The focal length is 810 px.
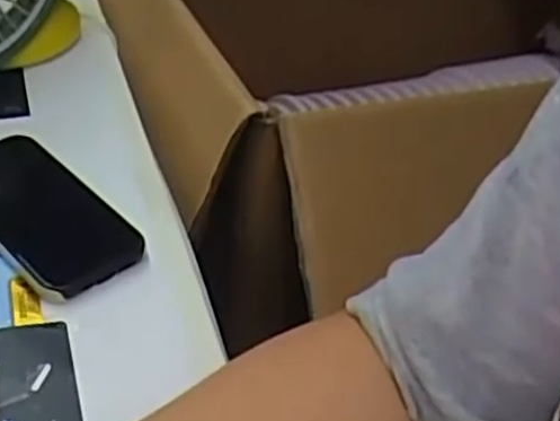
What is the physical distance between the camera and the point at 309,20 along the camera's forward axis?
1.210 meters

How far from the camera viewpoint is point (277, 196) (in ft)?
1.944

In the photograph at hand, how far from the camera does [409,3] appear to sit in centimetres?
124.3

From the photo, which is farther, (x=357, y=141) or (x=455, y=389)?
(x=357, y=141)

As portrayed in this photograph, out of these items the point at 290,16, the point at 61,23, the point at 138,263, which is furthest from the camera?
the point at 290,16

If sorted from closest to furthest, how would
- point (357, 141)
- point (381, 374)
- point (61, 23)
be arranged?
point (381, 374) < point (357, 141) < point (61, 23)

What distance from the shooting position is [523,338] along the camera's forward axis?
1.137 ft

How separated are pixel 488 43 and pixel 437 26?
148mm

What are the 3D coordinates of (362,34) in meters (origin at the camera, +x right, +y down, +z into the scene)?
(0.117, -0.265, 1.282)

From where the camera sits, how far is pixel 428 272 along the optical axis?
0.377m

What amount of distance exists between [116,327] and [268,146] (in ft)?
0.533

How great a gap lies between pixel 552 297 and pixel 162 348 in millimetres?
232

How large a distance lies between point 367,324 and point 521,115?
9.97 inches

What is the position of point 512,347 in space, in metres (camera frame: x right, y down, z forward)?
(0.089, 0.054, 0.350)

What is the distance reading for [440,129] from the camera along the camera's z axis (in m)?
0.573

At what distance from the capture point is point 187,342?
49.2cm

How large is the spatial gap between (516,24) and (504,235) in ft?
3.870

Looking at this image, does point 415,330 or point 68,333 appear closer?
point 415,330

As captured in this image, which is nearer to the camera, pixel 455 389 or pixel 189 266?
pixel 455 389

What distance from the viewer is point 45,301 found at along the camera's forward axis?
0.461 metres

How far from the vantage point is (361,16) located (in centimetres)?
124.1

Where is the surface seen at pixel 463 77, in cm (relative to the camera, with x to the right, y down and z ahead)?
(21.5, -16.2, 106.0)

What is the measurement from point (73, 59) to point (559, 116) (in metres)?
0.449
